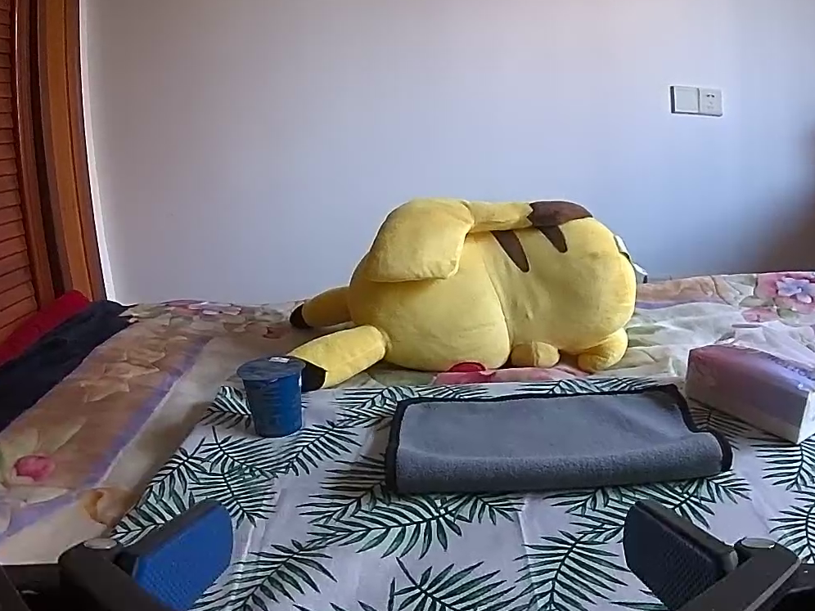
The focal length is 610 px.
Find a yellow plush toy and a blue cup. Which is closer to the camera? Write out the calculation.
Yellow plush toy: at (456, 280), depth ≈ 71.7 cm
Blue cup: at (273, 390), depth ≈ 54.0 cm
Comparison: 54.0 < 71.7
Closer to the camera: blue cup
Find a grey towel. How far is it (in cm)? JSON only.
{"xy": [601, 438], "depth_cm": 51.0}
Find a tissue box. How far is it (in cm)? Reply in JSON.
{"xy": [783, 397], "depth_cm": 49.4}
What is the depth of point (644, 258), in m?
1.68
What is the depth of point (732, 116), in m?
1.51
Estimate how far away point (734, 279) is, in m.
1.00
